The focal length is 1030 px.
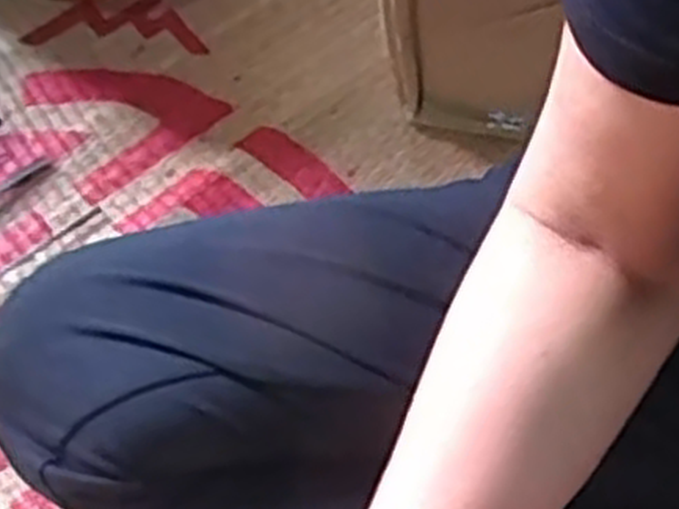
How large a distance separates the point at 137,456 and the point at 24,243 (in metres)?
0.223

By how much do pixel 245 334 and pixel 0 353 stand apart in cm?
10.6

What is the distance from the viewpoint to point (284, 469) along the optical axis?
0.419 meters

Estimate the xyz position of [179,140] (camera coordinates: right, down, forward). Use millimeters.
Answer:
(-96, -69, 627)

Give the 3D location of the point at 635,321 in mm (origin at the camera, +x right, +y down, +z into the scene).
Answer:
(106, 24, 362)

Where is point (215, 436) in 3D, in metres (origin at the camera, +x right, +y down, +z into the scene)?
(-0.050, 0.074, 0.416)

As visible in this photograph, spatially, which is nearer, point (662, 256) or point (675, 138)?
point (675, 138)

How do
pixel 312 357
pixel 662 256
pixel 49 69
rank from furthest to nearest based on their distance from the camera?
1. pixel 49 69
2. pixel 312 357
3. pixel 662 256

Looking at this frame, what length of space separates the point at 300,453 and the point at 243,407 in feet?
0.099

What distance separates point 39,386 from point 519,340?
0.197 meters

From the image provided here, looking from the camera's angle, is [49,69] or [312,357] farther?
[49,69]

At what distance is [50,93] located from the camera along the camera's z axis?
648mm

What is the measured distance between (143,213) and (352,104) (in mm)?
144

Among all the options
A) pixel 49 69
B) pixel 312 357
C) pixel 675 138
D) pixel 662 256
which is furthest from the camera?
pixel 49 69

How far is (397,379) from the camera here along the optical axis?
0.409 m

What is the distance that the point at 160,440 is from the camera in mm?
414

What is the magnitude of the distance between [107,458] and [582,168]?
21.9 centimetres

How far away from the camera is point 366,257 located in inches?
17.07

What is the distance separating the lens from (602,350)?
0.359m

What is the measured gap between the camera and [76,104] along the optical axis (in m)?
0.639

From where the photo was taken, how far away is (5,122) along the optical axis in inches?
25.10

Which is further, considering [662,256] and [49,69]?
[49,69]

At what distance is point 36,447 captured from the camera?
0.424 metres
